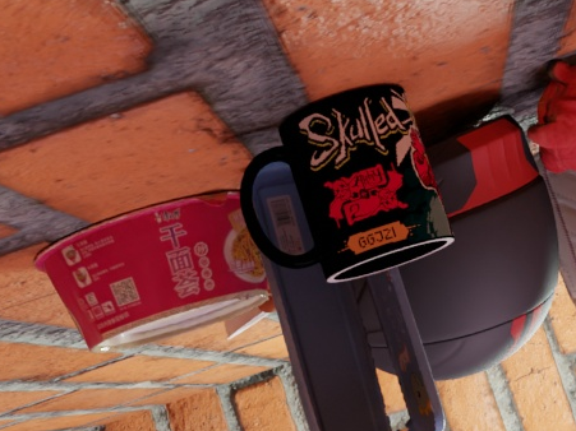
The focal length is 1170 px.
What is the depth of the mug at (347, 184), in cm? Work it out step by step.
Opposite edges: (245, 220), (430, 159)
Physical size ≈ 11.8 cm
Size in the image = √((430 - 245)² + (220 - 159)²) = 195 px
Distance = focal length × physical size / size in the image = 1170 × 11.8 / 195 = 70.8 cm
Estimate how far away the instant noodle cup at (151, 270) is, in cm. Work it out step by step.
Opposite edges: (62, 301), (253, 242)
Physical size ≈ 15.0 cm
Size in the image = √((253 - 62)² + (301 - 242)²) = 200 px
Distance = focal length × physical size / size in the image = 1170 × 15.0 / 200 = 87.8 cm
